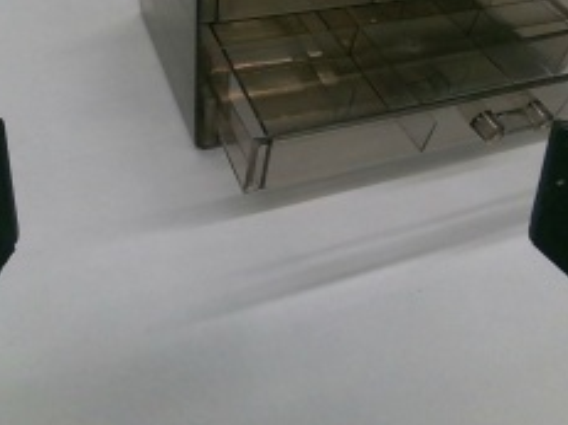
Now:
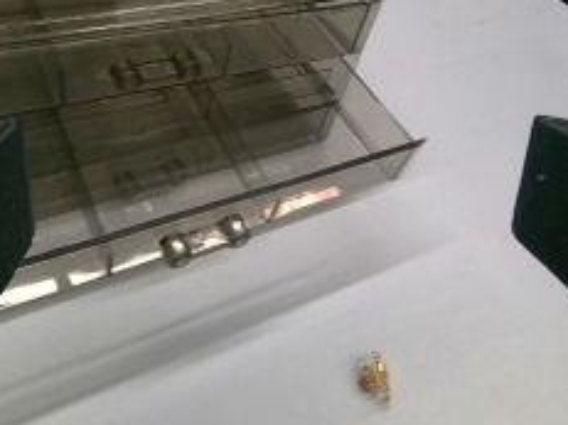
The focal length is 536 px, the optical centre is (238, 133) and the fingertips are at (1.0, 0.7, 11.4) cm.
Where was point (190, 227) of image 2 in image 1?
[500, 108]
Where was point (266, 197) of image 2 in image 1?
[562, 88]
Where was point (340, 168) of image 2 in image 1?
out of view
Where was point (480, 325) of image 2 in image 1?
out of view
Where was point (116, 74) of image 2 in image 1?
out of view
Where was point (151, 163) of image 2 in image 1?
[417, 75]
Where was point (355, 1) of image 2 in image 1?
out of view
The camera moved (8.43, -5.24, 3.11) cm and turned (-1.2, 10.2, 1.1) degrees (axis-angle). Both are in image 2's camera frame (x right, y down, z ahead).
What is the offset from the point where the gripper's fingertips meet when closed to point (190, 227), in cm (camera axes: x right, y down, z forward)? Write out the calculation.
In image 1: (500, 108)
Lens distortion: small
Corrected for the turn = (500, 108) rotated by (1.2, -10.2, -1.1) degrees = (390, 95)
Parallax in x = 390 - 190 = 200 px
Pixels from centre = 390 - 238 = 152 px
Depth = (focal length · move right - pixels from centre · move ahead) / parallax = (536 · 8.43 - 152 · 3.11) / 200 = (4518.48 - 472.72) / 200 = 4045.76 / 200 = 20.2 cm
Right of the camera = (x - centre x) · depth / focal length = (190 - 238) · 20.2 / 536 = -1.8 cm
Down from the camera = (y - centre y) · depth / focal length = (227 - 133) · 20.2 / 536 = 3.5 cm
Offset = (right, down, depth) - fingertips = (-1.8, 3.5, 20.2) - (1.0, 0.7, 11.4) = (-2.8, 2.8, 8.8) cm
If I closed now, would that point be between the fingertips? no
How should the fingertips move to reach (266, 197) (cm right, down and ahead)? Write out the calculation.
In image 1: (562, 88)
Lens distortion: small
Corrected for the turn = (562, 88) rotated by (1.2, -10.2, -1.1) degrees = (443, 76)
Parallax in x = 443 - 266 = 177 px
Pixels from centre = 443 - 238 = 205 px
Depth = (focal length · move right - pixels from centre · move ahead) / parallax = (536 · 8.43 - 205 · 3.11) / 177 = (4518.48 - 637.55) / 177 = 3880.93 / 177 = 21.9 cm
Right of the camera = (x - centre x) · depth / focal length = (266 - 238) · 21.9 / 536 = 1.1 cm
Down from the camera = (y - centre y) · depth / focal length = (197 - 133) · 21.9 / 536 = 2.6 cm
Offset = (right, down, depth) - fingertips = (1.1, 2.6, 21.9) - (1.0, 0.7, 11.4) = (0.1, 1.9, 10.5) cm
If I closed now, would that point be between the fingertips? no
